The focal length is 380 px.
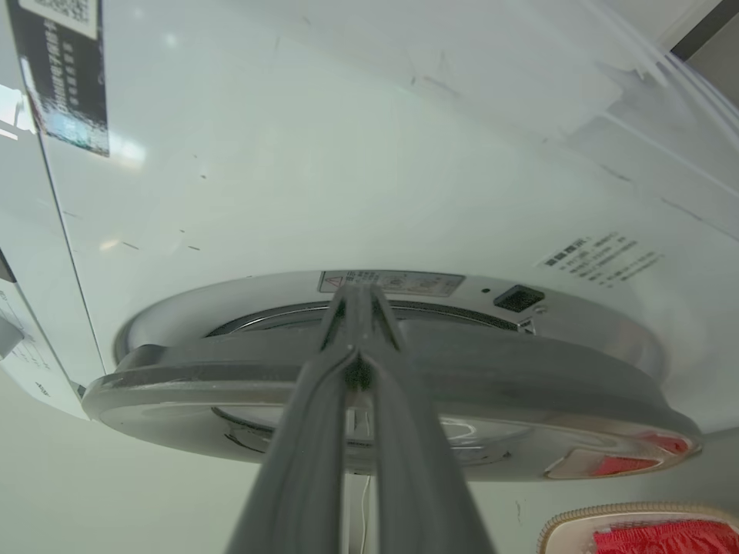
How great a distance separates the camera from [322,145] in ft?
0.460

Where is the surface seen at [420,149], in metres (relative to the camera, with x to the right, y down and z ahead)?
(0.019, -0.048, 0.143)

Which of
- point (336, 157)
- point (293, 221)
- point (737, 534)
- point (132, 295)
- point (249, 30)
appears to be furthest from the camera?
point (737, 534)

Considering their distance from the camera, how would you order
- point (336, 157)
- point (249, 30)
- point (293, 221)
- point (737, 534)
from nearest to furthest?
point (249, 30), point (336, 157), point (293, 221), point (737, 534)

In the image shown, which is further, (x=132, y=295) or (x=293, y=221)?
(x=132, y=295)

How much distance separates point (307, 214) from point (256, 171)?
0.093ft

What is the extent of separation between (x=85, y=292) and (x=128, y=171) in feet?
0.393

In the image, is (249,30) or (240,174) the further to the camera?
(240,174)

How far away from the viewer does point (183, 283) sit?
0.694 ft

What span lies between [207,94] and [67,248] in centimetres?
13.2

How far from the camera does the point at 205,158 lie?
0.145m

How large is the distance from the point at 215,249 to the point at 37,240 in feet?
0.316

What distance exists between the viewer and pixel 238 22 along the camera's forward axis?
0.110m

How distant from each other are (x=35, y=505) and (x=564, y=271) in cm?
108.9

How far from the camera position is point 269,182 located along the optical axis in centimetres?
15.3

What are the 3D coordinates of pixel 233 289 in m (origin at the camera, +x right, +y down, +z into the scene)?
(-0.077, 0.007, 0.212)

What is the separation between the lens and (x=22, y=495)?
0.749 m

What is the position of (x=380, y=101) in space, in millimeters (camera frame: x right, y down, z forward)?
(4, -60, 129)

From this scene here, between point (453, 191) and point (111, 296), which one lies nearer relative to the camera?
point (453, 191)

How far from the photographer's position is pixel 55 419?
846 mm

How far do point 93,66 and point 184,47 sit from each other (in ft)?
0.109

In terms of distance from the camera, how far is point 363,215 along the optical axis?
0.548ft

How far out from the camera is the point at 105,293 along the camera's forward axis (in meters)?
0.224
